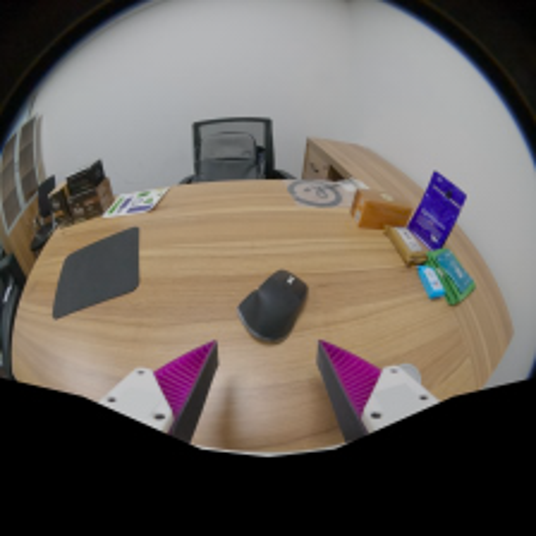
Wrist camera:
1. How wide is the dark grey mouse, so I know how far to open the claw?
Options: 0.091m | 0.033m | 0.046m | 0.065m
0.065m
